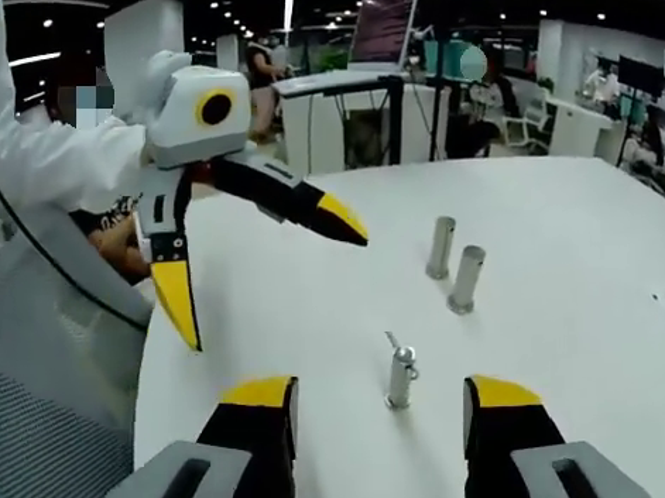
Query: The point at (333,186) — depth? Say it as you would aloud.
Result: five hundred one millimetres
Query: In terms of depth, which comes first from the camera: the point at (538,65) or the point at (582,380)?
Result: the point at (582,380)
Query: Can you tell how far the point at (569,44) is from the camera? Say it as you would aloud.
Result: two thousand nine hundred eighty-one millimetres
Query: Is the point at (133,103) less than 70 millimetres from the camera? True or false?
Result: false
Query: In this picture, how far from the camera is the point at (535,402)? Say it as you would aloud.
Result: seventy-two millimetres
